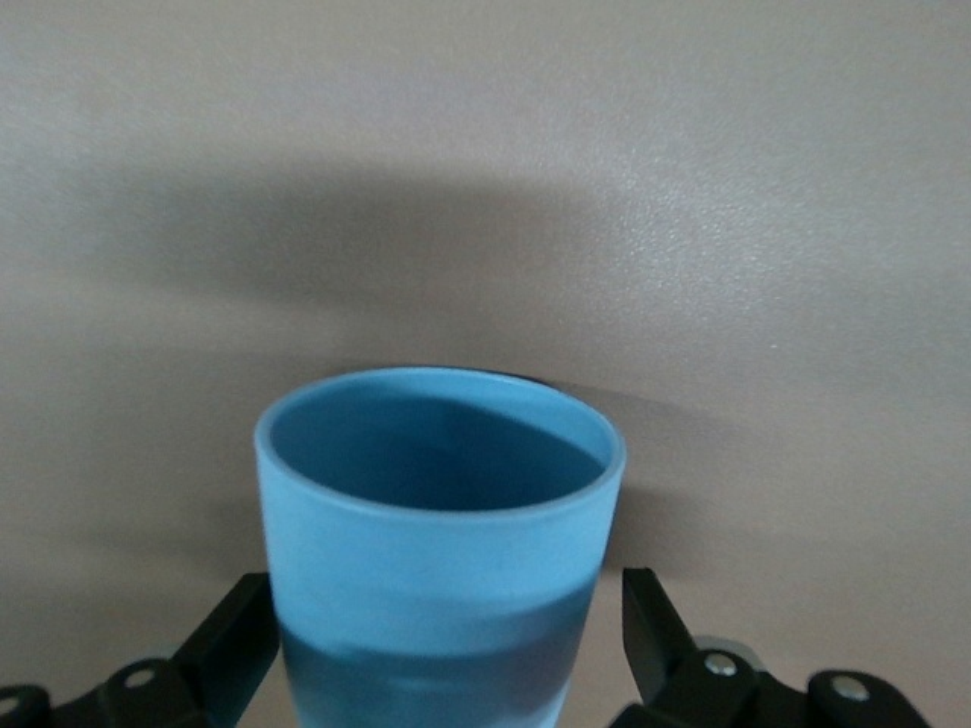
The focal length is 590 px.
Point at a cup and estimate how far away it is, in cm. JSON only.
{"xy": [440, 499], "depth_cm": 16.8}
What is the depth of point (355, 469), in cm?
15.8
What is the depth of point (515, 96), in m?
0.147
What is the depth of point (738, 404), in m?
0.161
